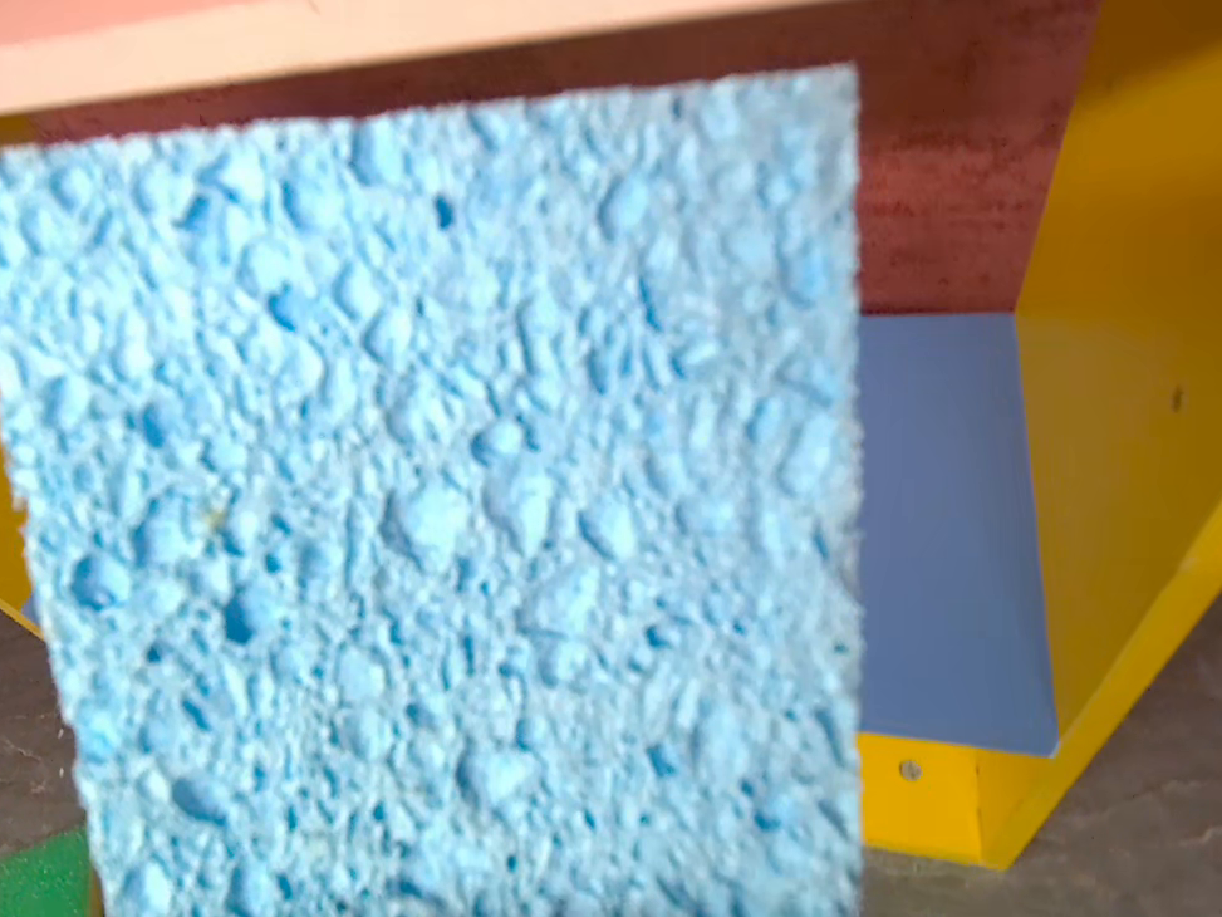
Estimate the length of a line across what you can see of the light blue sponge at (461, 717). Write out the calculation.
True span ≈ 7.2 cm
Opposite edges: (80, 753), (857, 680)
Span in pixels = √((857 - 80)² + (753 - 680)²) = 780 px
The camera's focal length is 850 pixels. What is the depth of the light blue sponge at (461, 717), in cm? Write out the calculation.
Distance from the camera = focal length × true span / span in pixels = 850 × 7.2 / 780 = 7.8 cm
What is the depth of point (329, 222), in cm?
7.0
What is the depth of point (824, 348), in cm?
7.3
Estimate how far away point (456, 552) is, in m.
0.075
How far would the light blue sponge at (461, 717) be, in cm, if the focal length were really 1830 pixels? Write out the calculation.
Distance from the camera = focal length × true span / span in pixels = 1830 × 7.2 / 780 = 16.9 cm
